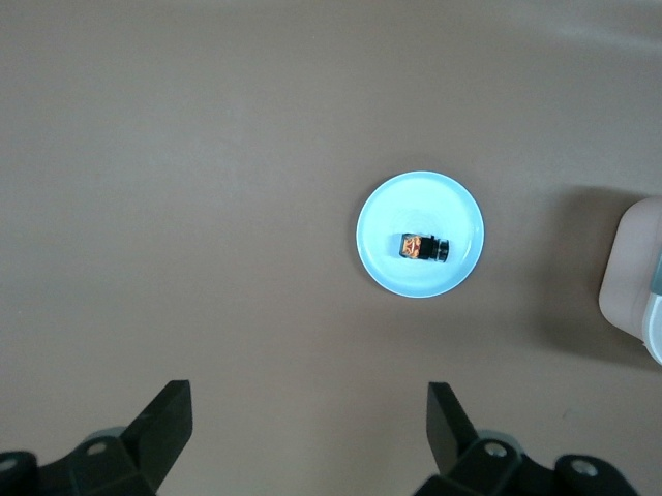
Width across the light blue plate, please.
0.185 meters.
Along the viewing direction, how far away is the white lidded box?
0.521 meters.
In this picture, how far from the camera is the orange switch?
0.574 meters.
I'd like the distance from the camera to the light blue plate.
0.595 meters.
